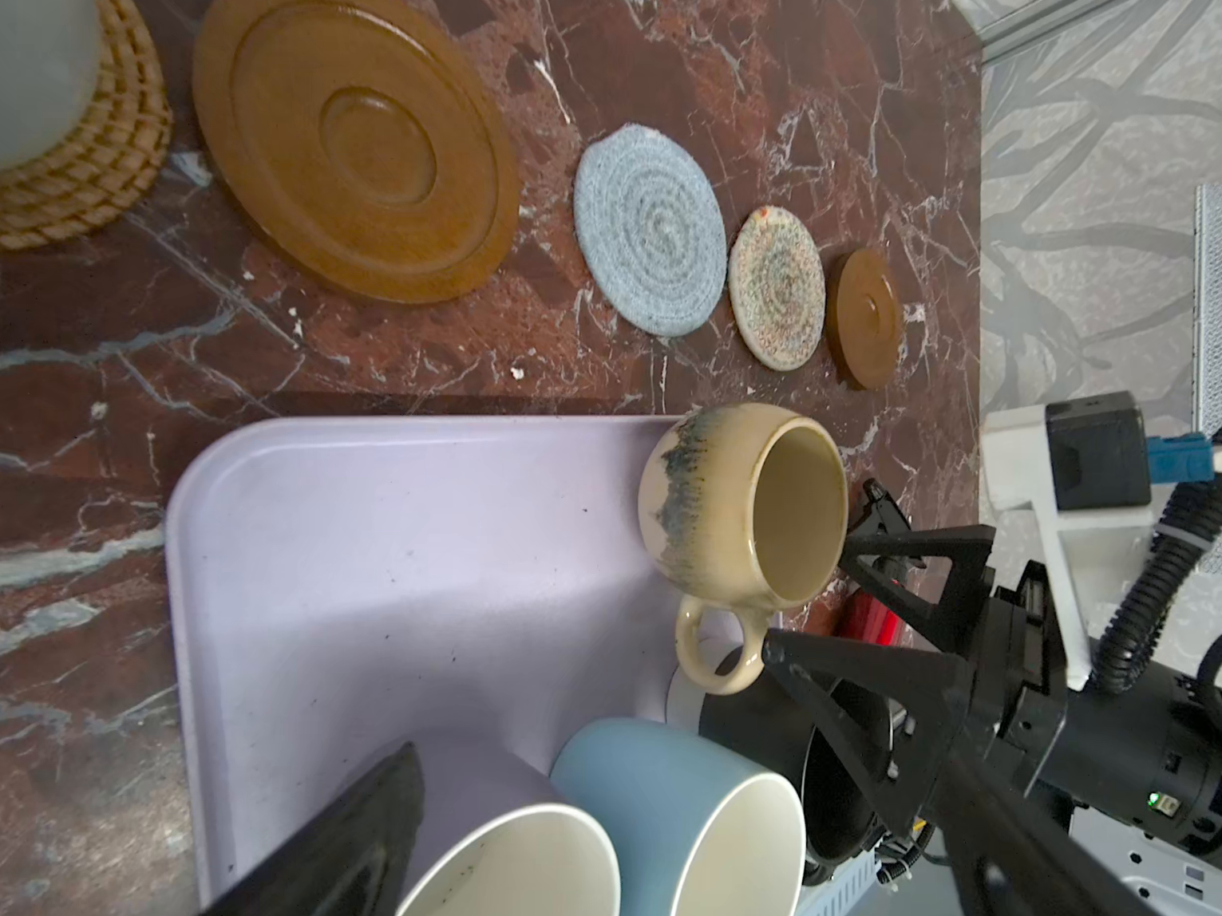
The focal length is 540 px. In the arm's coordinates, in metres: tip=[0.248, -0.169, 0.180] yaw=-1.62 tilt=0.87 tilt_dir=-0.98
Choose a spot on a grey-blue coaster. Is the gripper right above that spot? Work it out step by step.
Grey-blue coaster: at (646, 204)
Spot straight below the gripper: (383, 616)
Error right in the image: about 0.128 m
Error up in the image: about 0.193 m
Image right, in the arm's axes = (cos(yaw), sin(yaw)) = (cos(-1.62), sin(-1.62)) = (-0.049, -0.999)
Image up, in the arm's axes = (-sin(yaw), cos(yaw)) = (0.999, -0.049)
Move = error right * image right + error up * image up = 0.128 * (-0.049, -0.999) + 0.193 * (0.999, -0.049) = (0.187, -0.137) m
New position = tip + move = (0.248, -0.169) + (0.187, -0.137) = (0.435, -0.306) m
Length of the move = sqrt(0.187^2 + (-0.137)^2) = 0.232 m
Lined up (within 0.02 m)? 0.232 >= 0.02, so no
